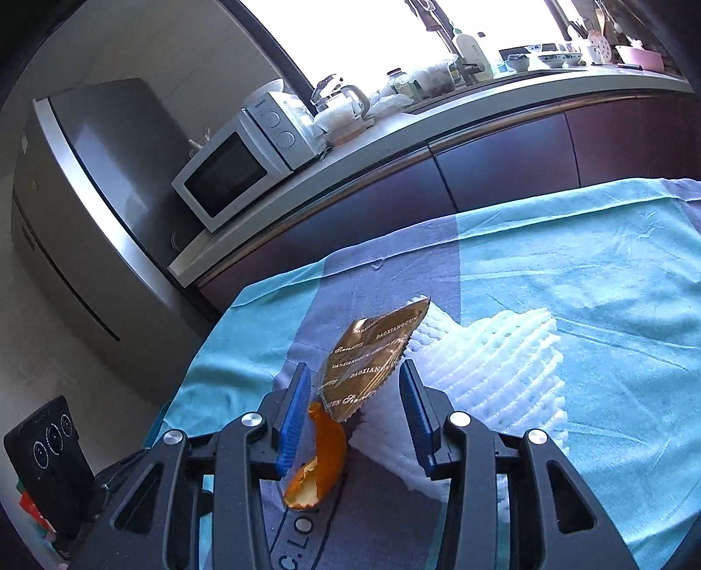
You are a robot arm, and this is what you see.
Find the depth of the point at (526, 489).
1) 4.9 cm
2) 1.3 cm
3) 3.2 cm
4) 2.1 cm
1

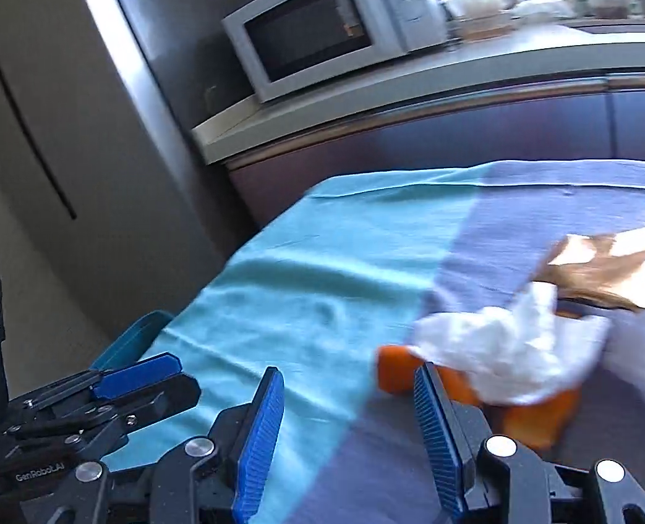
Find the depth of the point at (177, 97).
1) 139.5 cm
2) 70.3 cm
2

